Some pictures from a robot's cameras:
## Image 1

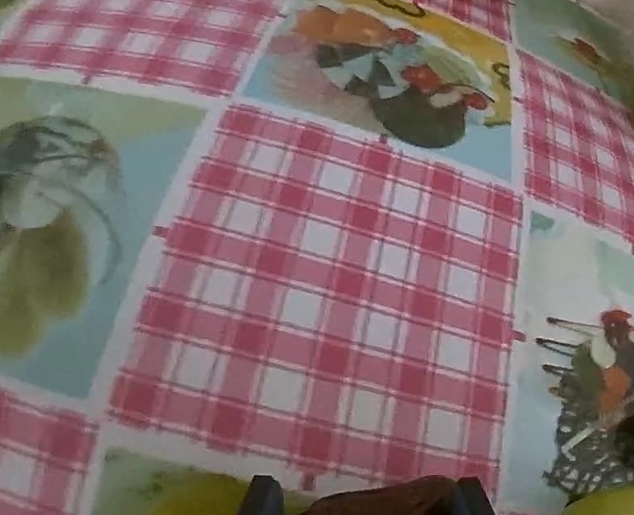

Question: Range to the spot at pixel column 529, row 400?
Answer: about 156 millimeters

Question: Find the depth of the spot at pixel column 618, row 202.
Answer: about 209 millimeters

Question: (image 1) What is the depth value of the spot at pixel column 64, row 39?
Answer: about 193 millimeters

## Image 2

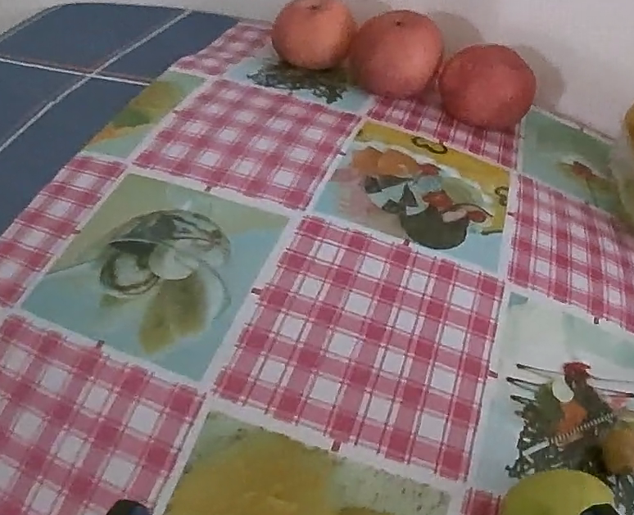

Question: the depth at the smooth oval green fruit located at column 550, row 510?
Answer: about 162 millimeters

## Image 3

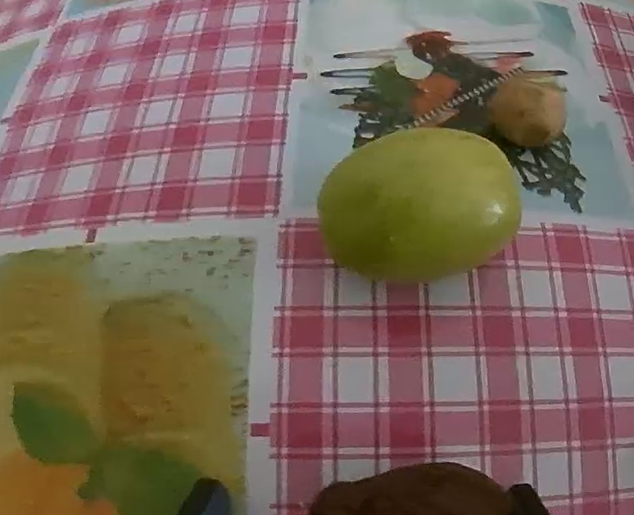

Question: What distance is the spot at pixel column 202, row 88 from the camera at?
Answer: about 180 millimeters

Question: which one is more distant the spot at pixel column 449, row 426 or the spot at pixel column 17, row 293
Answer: the spot at pixel column 17, row 293

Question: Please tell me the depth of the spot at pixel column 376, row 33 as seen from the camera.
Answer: about 186 millimeters

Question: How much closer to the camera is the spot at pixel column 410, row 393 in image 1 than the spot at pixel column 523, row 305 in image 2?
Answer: 118 millimeters

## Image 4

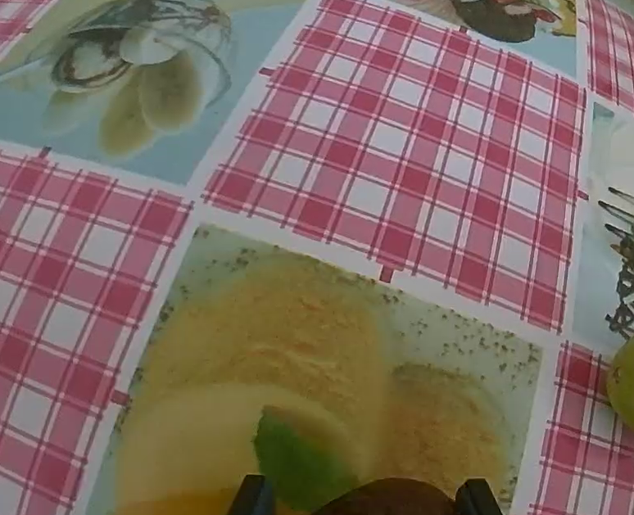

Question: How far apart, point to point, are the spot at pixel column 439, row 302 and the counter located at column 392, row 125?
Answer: about 67 millimeters

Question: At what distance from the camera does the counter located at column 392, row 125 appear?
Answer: about 175 millimeters

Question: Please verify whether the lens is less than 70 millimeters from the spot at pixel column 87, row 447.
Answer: nope

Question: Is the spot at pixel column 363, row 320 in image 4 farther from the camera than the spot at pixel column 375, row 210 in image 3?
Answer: yep

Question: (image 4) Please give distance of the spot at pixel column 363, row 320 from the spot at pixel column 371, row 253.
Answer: about 22 millimeters

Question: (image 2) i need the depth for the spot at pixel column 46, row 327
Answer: about 230 millimeters

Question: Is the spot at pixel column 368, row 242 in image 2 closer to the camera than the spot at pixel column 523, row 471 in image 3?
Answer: nope

